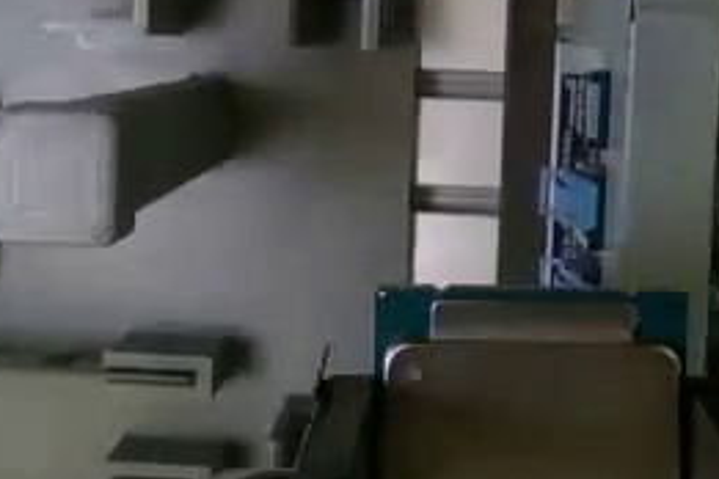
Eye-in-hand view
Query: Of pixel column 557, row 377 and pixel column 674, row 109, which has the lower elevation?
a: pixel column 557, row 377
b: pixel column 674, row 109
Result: b
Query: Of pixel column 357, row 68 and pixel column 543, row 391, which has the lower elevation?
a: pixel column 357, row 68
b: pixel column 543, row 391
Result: a
